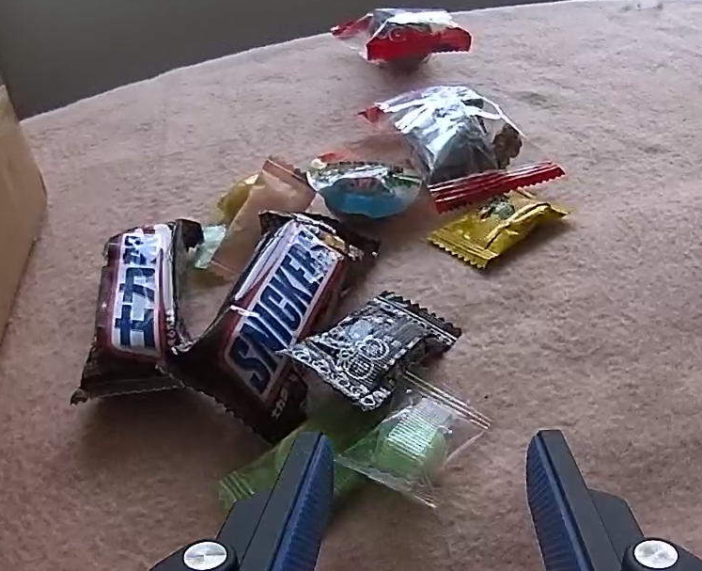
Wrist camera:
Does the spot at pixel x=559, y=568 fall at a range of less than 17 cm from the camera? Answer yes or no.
yes
